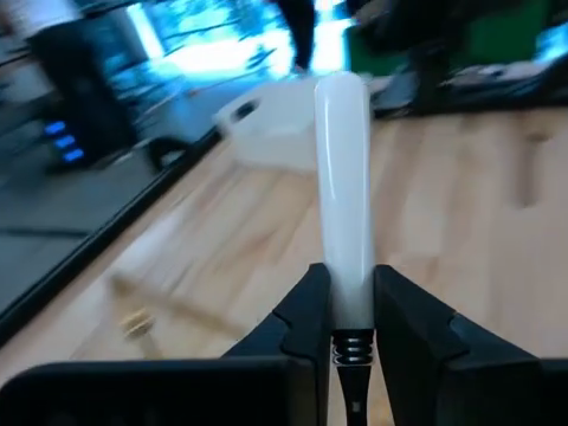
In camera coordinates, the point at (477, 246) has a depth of 33.2 cm.
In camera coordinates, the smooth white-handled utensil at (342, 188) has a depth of 10.2 cm.
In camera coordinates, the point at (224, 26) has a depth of 403.8 cm.
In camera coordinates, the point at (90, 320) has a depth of 40.4 cm.
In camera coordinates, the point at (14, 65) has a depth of 296.0 cm.
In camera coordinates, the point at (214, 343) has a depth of 33.2 cm.
